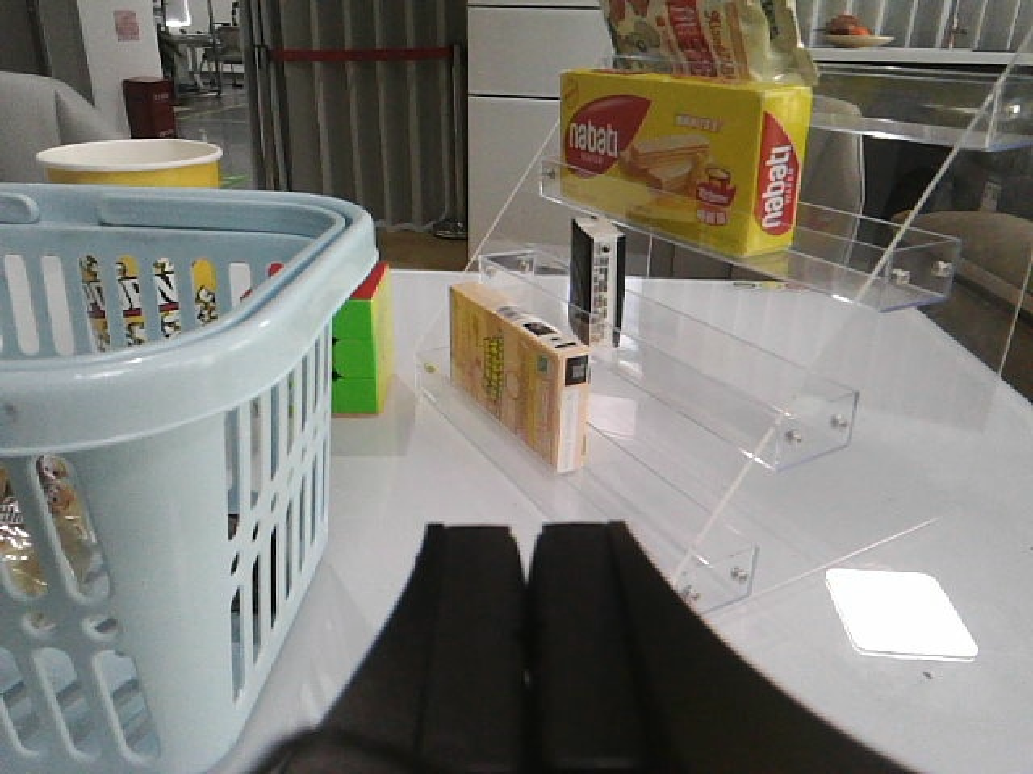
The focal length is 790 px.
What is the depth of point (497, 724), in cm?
7.4
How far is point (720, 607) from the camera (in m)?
0.395
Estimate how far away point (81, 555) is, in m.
0.242
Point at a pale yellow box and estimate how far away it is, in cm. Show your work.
Position in the image: (694, 160)
Endpoints: (674, 236), (688, 78)
Span in pixels = √((688 − 674)² + (236 − 78)²) = 159 px
Physical span ≈ 9.2 cm
Distance = focal length × physical span / span in pixels = 790 × 9.2 / 159 = 45.7 cm
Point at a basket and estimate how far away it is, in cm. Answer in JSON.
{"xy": [167, 410], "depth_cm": 20.5}
